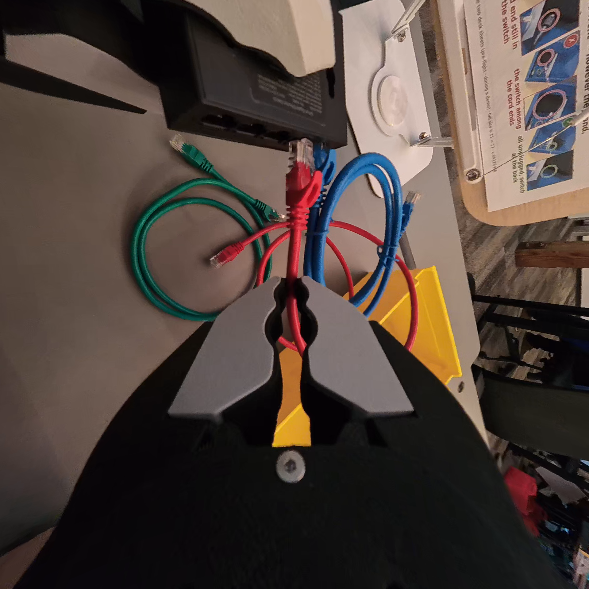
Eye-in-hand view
Prompt: Work out how far the surface at (375, 25) is from the surface at (164, 576). [inches]
Response: approximately 19.9 in

Prompt: Who's closer to the camera, the surface at (492, 338) or the surface at (175, 33)?
Response: the surface at (175, 33)

Prompt: Camera distance of the surface at (286, 92)? [inches]
Response: approximately 3.6 in

Prompt: Tell me the distance between the camera and the surface at (186, 378). [inches]
Response: approximately 2.9 in

Prompt: Calculate the distance from the surface at (492, 338) to the surface at (186, 378). [inches]
Response: approximately 124.3 in

